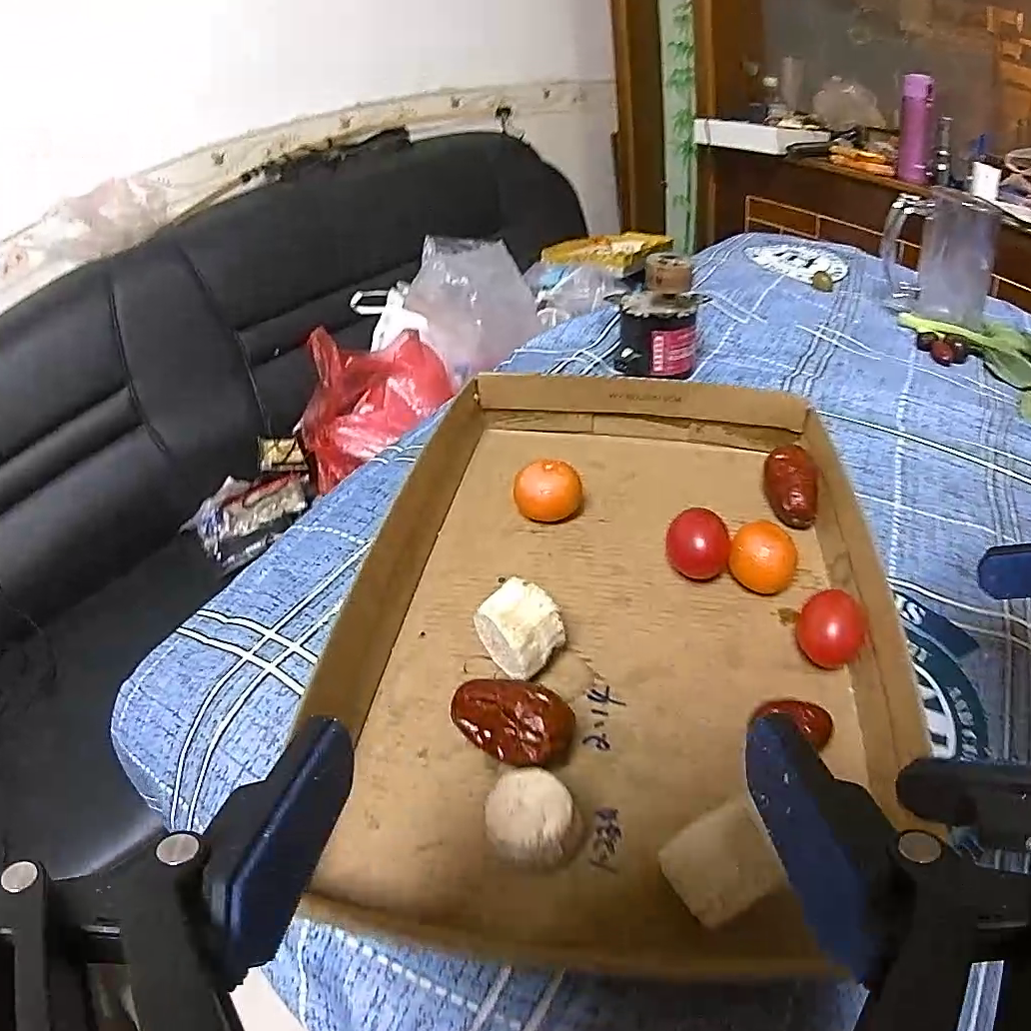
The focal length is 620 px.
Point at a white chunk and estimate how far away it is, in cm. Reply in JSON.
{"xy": [519, 627], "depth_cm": 21.9}
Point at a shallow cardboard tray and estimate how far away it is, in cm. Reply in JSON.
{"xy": [854, 542], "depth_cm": 25.6}
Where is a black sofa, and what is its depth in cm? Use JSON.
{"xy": [80, 423], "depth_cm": 76.6}
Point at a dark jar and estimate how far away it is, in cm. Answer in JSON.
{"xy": [659, 333], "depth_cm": 40.2}
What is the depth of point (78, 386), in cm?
74.8
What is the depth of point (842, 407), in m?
0.391
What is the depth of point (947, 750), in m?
0.204
